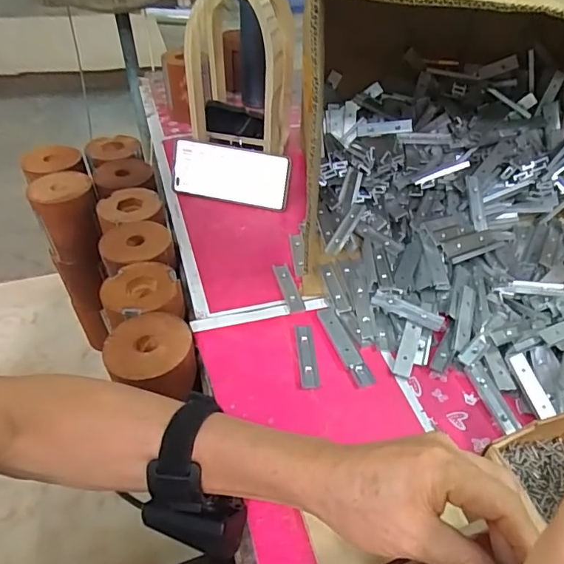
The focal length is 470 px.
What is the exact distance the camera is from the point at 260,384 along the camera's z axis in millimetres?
461

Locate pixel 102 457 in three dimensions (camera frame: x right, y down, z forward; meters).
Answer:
(-0.114, 0.113, 0.319)

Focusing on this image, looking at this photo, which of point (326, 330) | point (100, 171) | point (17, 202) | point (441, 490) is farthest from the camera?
point (17, 202)

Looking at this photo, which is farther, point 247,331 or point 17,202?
point 17,202

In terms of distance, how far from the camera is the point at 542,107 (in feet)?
2.16

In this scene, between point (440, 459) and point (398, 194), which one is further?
point (398, 194)

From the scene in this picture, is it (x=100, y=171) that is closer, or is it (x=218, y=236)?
(x=218, y=236)

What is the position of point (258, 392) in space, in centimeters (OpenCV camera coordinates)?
(-2.1, 10.5, 45.6)

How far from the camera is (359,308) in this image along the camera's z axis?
516mm

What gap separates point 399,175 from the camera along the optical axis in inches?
26.00

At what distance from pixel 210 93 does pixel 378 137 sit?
0.26 meters

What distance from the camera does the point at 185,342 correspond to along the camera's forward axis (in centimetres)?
45.7

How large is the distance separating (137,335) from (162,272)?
0.09 m

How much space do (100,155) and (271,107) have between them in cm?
26.9

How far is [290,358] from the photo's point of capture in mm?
478

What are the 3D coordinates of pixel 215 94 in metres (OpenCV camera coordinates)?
(-0.096, -0.278, 0.713)

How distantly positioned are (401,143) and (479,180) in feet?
0.39

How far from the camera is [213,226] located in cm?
63.9

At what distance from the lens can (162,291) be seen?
0.51 meters

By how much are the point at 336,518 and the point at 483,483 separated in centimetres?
8.4

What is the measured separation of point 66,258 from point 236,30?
0.48 metres

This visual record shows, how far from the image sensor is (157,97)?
37.18 inches

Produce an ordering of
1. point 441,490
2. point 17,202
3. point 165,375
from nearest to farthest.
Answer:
1. point 441,490
2. point 165,375
3. point 17,202
